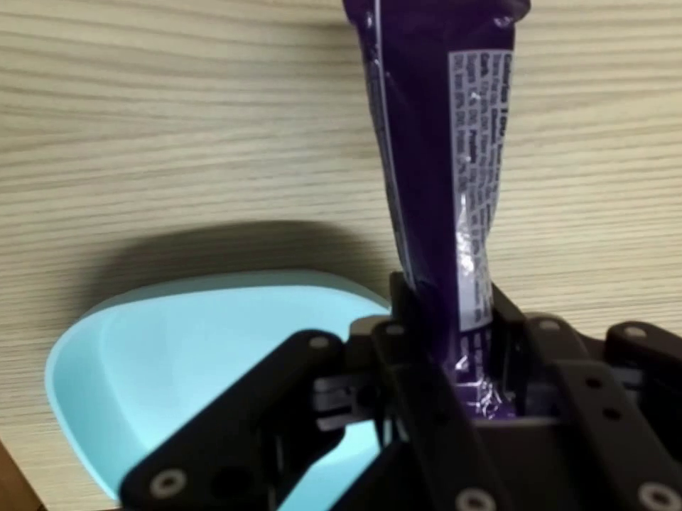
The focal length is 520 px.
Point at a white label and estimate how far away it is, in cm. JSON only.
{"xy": [478, 66], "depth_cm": 11.2}
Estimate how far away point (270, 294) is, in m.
0.250
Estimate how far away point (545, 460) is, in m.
0.088
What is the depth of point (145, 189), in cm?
22.6
